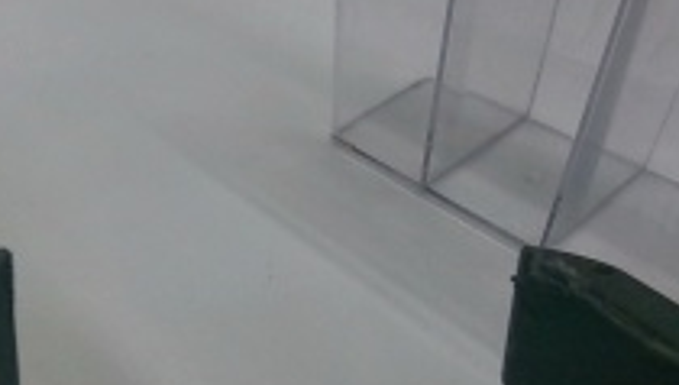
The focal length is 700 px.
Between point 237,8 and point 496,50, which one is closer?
point 496,50

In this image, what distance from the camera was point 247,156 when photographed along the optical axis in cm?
25.0

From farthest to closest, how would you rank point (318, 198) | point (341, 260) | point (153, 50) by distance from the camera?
point (153, 50), point (318, 198), point (341, 260)

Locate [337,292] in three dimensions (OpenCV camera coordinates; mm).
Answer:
(-1, 29, 201)

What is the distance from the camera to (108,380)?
0.17 m

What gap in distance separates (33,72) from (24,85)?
0.41 inches

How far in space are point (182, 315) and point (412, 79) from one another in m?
0.10

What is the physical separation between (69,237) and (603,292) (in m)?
0.17

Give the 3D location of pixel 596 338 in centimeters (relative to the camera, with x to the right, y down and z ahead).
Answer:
(3.0, 1.8, 9.0)

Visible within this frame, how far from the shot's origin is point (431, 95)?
21.8 cm

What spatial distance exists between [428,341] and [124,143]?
0.437 ft

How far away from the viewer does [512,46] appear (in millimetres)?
192

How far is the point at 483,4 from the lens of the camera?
19.1 centimetres

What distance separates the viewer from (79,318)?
18.8 centimetres

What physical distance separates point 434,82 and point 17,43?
206mm

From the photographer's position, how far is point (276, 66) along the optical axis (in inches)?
11.76

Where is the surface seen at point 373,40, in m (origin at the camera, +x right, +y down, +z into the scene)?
(0.009, -0.046, 0.223)

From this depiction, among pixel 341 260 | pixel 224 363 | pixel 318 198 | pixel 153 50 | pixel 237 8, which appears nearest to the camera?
pixel 224 363

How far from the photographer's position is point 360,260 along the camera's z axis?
212 mm

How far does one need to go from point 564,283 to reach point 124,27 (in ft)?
0.91

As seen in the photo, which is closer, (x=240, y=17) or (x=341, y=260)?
(x=341, y=260)

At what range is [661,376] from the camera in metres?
0.08
